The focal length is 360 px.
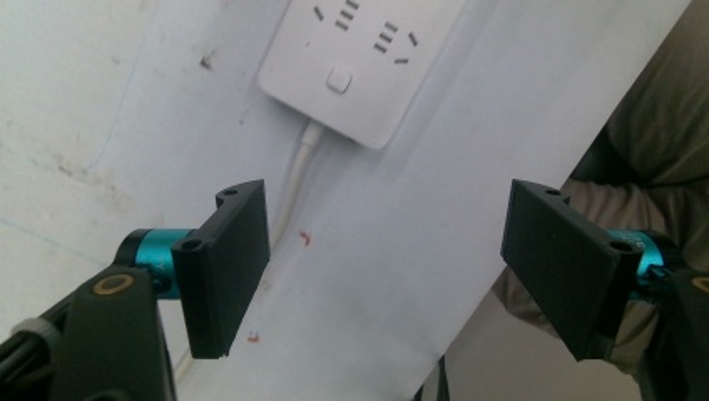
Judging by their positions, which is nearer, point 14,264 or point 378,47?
point 378,47

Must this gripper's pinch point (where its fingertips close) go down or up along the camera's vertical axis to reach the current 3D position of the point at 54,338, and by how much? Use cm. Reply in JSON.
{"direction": "down", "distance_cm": 1.6}

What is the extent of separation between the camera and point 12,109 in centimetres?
24.0

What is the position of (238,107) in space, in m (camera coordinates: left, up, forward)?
(0.078, 0.063, 0.244)

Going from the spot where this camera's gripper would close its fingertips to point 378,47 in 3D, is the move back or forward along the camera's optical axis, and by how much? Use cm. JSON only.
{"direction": "forward", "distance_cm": 9.6}

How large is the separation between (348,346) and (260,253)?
0.213 metres

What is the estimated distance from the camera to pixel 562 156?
0.258m

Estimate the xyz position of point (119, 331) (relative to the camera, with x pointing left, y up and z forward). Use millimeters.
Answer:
(37, -20, 56)

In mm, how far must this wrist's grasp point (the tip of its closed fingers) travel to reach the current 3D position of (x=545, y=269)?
46

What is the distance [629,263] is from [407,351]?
0.836 feet

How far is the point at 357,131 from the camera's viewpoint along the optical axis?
0.221m

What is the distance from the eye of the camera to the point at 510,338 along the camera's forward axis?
1.077 m

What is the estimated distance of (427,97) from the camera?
0.805ft

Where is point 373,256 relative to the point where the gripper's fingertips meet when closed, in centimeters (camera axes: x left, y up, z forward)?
(-0.5, -3.5, 16.1)

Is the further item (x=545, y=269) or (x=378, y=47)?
(x=378, y=47)

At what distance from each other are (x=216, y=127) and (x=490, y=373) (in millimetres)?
1160

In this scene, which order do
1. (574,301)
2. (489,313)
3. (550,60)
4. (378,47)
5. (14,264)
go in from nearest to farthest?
1. (574,301)
2. (378,47)
3. (550,60)
4. (14,264)
5. (489,313)

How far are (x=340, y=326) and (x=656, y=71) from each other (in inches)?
16.57

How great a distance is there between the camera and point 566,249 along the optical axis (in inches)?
3.31

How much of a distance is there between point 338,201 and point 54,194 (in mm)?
203

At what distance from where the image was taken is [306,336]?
29.2 cm

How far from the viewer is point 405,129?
251mm

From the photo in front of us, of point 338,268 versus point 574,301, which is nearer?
point 574,301

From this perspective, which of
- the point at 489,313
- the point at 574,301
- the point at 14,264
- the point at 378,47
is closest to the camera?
the point at 574,301

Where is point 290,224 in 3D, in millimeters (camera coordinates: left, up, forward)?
(47, -18, 266)

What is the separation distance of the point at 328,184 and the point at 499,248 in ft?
0.451

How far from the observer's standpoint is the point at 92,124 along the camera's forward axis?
24.4 centimetres
